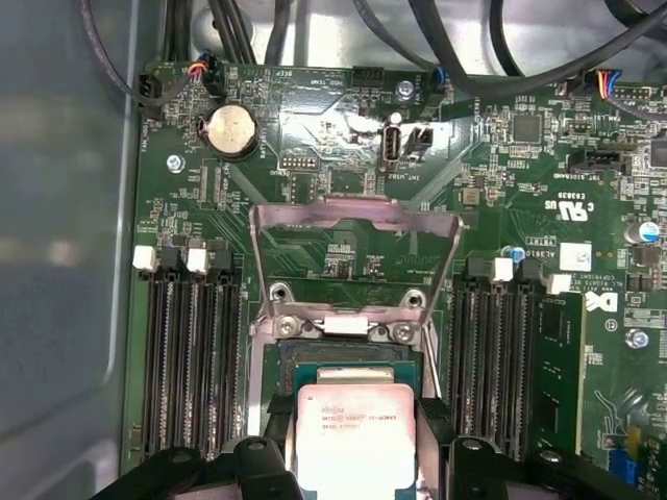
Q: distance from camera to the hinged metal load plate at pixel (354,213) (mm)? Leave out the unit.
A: 173
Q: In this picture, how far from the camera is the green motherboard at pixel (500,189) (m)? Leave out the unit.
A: 0.174
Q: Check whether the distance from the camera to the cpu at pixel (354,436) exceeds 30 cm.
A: Nope
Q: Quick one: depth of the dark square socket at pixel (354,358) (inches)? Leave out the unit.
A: 6.3
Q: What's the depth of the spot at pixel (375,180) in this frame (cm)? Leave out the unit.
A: 17.4
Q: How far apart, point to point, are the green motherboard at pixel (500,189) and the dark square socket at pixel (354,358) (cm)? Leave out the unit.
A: 9.3
